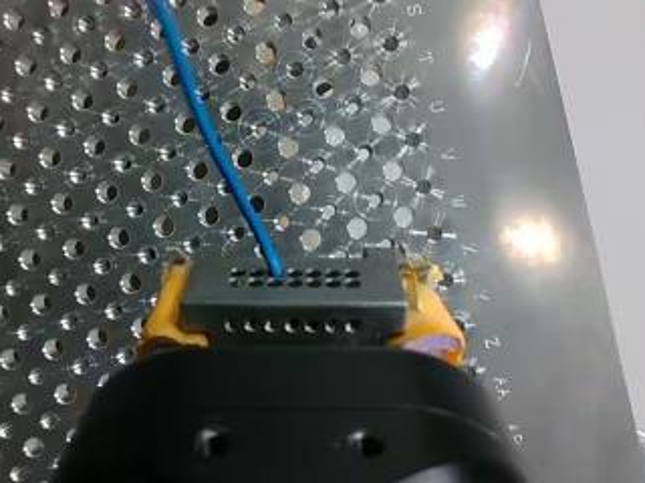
The point at column 275, row 232 or the black connector at column 291, row 292: which one is farther away from the camera?
A: the black connector at column 291, row 292 B: the point at column 275, row 232
=> B
Report the depth value at the point at column 621, row 184.
A: 2.6 inches B: 1.3 inches C: 10.7 inches D: 5.3 inches
=> C
Pick the farther one: the point at column 478, row 443 or the point at column 246, row 131.
A: the point at column 246, row 131 B: the point at column 478, row 443
=> A
Need depth of the point at column 125, row 131 from the camera.
A: 5.1 inches B: 2.5 inches C: 10.5 inches D: 1.2 inches
=> C
Which is farther out, the point at column 365, row 393 or the point at column 565, row 23?
A: the point at column 365, row 393 B: the point at column 565, row 23
=> B
I need the actual distance from the point at column 478, row 443 to the black connector at column 291, row 292, not the on-screen one.
A: 1.9 inches B: 1.1 inches
=> A
